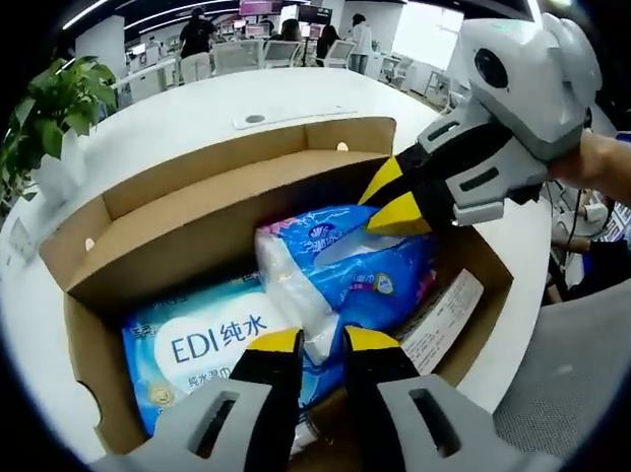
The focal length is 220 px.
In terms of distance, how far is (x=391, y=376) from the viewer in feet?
0.215

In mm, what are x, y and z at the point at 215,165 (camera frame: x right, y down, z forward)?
(-123, -85, 234)

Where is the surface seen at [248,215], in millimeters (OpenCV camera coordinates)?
(-43, -13, 132)

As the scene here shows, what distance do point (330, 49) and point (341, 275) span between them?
3.092 meters

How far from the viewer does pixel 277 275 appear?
0.420ft

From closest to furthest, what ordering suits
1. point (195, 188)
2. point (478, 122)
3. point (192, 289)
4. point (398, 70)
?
point (478, 122), point (192, 289), point (195, 188), point (398, 70)

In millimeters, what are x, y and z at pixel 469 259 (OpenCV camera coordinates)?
(123, 19, 139)

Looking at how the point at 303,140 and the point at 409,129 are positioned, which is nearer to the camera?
the point at 303,140

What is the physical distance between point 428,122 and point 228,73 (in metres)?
1.920

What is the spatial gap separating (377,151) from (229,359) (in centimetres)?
21.4

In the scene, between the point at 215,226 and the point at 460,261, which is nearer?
the point at 215,226

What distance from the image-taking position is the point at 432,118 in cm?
55.2

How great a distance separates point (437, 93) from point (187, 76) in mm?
4567

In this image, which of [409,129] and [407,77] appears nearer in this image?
[409,129]

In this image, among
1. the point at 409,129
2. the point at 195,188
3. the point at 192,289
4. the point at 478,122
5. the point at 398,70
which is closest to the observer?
the point at 478,122

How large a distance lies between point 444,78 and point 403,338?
5138 millimetres

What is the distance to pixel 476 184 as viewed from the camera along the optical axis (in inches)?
3.78

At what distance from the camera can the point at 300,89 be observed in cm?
52.7

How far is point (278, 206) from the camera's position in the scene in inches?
5.62

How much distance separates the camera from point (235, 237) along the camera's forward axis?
13.8 centimetres

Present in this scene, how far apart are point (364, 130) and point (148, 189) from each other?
0.254m

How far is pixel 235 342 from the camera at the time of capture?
126 millimetres

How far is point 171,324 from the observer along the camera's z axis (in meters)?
0.123
